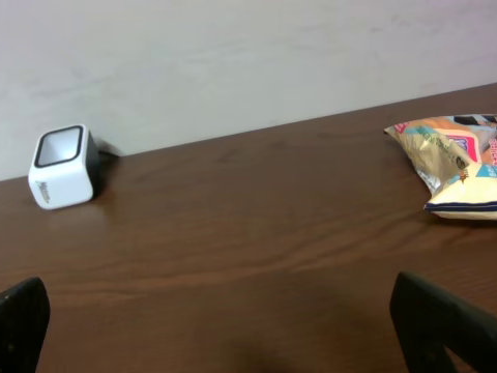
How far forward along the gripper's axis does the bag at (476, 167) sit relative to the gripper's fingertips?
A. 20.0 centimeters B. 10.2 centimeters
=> A
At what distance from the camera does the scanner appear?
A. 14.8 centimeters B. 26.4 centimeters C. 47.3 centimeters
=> C
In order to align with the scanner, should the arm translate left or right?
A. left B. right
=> A
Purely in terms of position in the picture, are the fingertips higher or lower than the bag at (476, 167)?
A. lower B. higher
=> A
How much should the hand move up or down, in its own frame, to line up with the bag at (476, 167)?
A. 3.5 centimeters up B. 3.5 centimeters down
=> B
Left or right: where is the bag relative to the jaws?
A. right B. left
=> A
